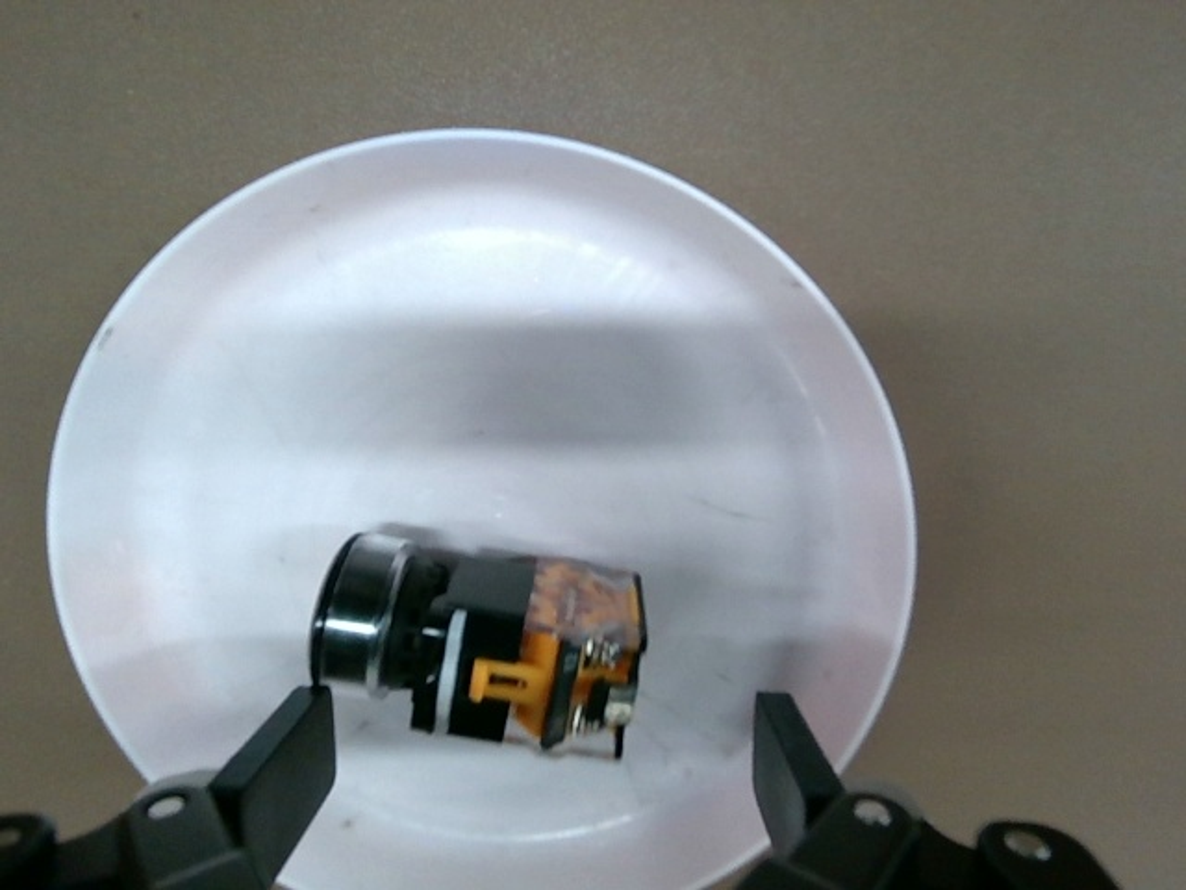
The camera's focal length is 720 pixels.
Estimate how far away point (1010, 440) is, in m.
0.169
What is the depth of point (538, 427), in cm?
16.5
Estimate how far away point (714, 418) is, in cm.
16.5
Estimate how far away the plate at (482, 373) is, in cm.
15.0
